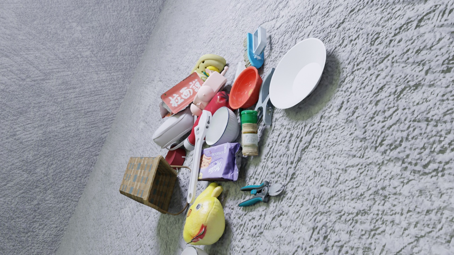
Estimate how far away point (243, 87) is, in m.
0.894
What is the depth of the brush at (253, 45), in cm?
95.8
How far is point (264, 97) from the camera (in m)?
0.836
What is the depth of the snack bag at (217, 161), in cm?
88.3
